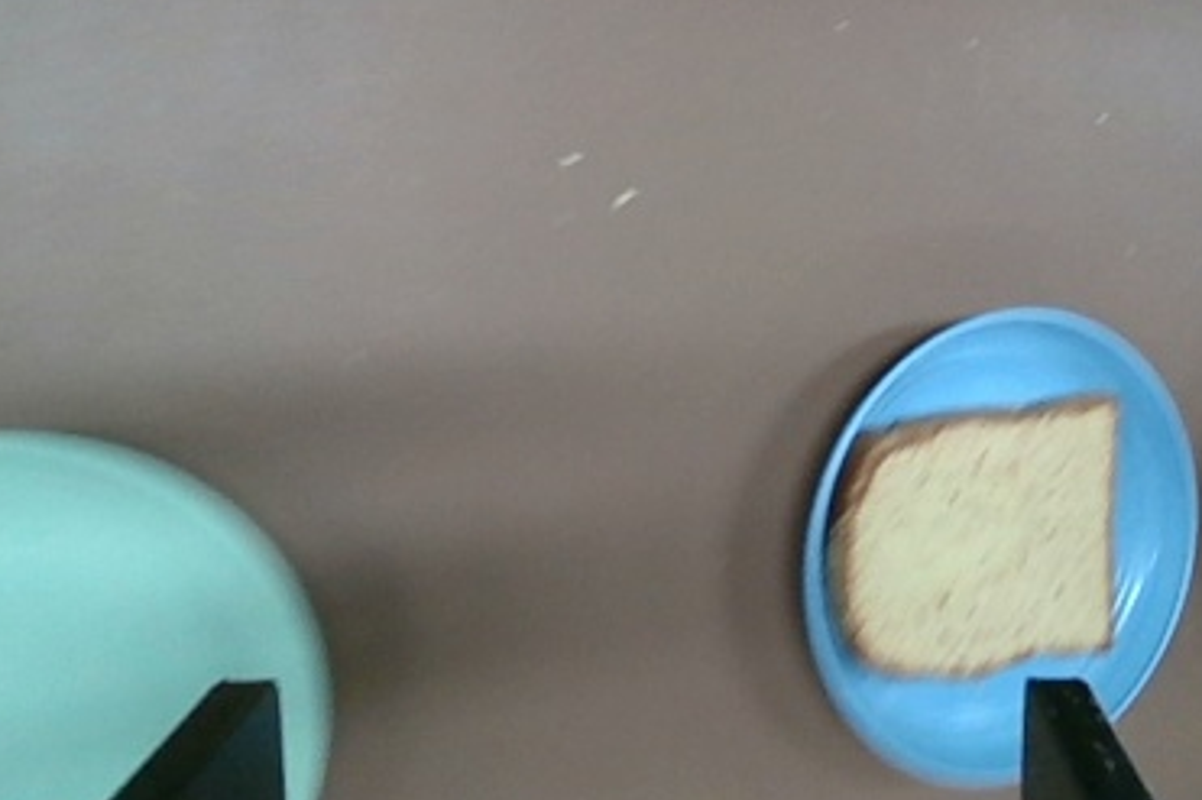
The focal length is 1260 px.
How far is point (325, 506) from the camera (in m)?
0.430
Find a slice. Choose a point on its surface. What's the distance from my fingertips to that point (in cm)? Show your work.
Where the fingertips would meet: pixel (657, 705), depth ≈ 16.4 cm
Slice: pixel (973, 523), depth ≈ 52.5 cm
Ahead = object depth - fingertip depth = 52.5 - 16.4 = 36.1 cm
Right of the fingertips ≈ 10.9 cm
Down from the fingertips ≈ 6.0 cm
Total distance = sqrt(ahead^2 + right^2 + down^2) = sqrt(36.1^2 + 10.9^2 + 6.0^2) = 38.2 cm
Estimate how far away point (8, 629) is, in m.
0.384
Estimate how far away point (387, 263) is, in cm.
43.8
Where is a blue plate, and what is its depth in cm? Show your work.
Location: (944, 733)
Edge pixels: (1001, 312), (1001, 782)
Size in pixels = 782 - 312 = 470 px
Real size ≈ 20.2 cm
Depth = focal length * real size / size in pixels = 1260 * 20.2 / 470 = 54.2 cm
